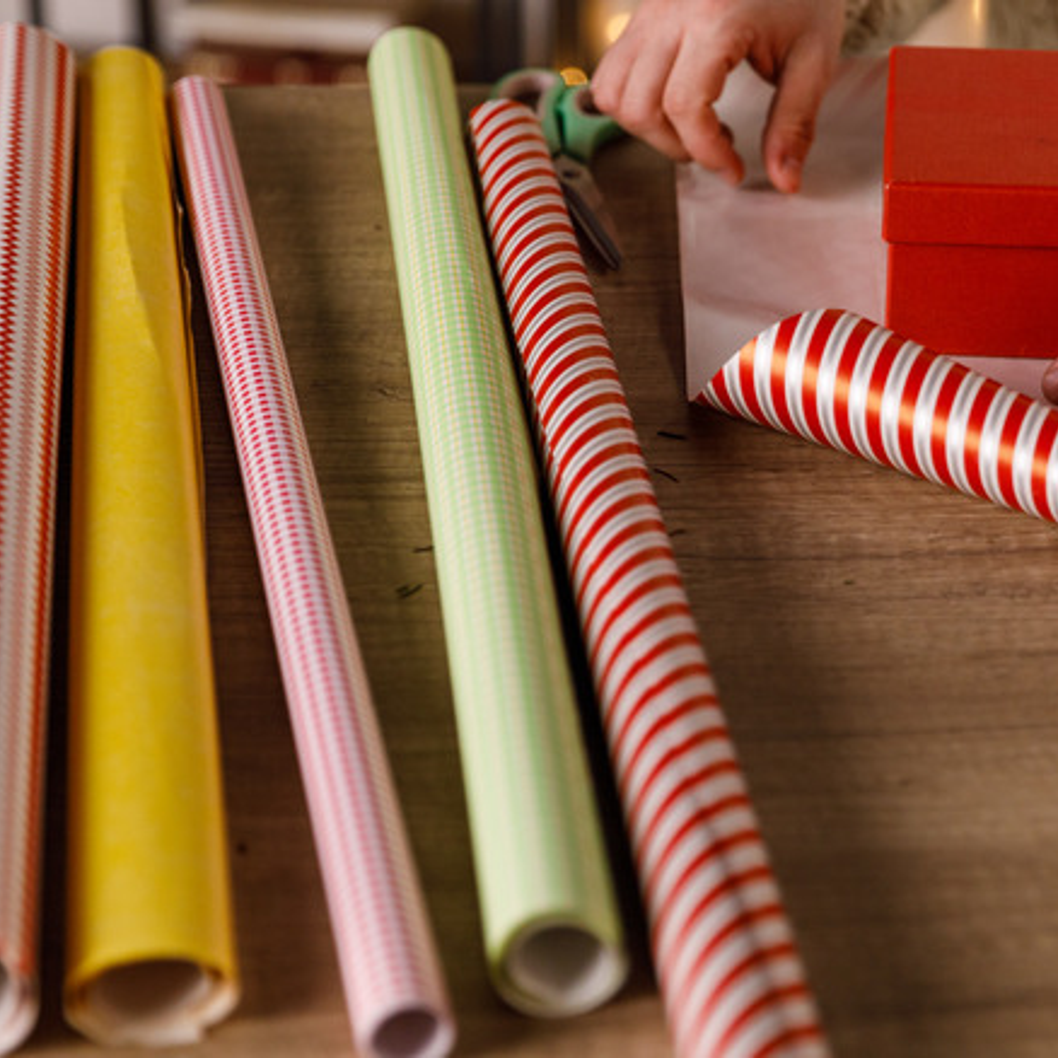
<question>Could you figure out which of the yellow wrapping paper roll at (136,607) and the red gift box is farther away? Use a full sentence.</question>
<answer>Ranking the yellow wrapping paper roll at (136,607) and the red gift box by depth, the farther comes out as the red gift box.</answer>
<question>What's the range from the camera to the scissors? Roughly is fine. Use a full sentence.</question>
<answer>The scissors is at a depth of 1.6 m.</answer>
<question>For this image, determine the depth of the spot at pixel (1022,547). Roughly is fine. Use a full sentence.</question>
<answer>The depth of the spot at pixel (1022,547) is 1.3 m.</answer>
